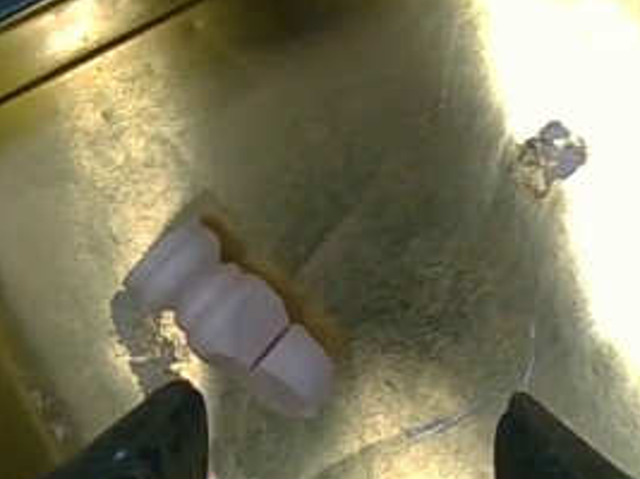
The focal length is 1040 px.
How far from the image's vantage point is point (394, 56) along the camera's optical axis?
175mm

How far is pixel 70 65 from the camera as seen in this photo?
0.595ft

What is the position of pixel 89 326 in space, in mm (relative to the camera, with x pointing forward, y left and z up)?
(186, 41, -16)

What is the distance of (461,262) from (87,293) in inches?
2.61

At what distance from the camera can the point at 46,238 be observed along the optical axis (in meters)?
0.19

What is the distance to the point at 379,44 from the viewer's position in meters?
0.18

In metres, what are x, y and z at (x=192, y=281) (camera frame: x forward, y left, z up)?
(0.169, 0.020, -0.007)

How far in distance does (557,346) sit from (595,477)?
75mm

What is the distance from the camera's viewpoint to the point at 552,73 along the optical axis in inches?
6.79

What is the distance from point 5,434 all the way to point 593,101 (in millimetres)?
120

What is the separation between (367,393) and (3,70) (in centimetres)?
8.1

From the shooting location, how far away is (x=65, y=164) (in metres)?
0.18

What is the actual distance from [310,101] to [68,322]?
0.06m

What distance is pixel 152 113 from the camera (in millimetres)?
181

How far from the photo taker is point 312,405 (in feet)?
0.57

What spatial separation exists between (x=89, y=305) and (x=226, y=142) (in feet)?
0.12

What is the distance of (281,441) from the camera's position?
0.18 metres

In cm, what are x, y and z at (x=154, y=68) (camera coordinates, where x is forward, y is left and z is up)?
(18.1, 2.8, 2.9)
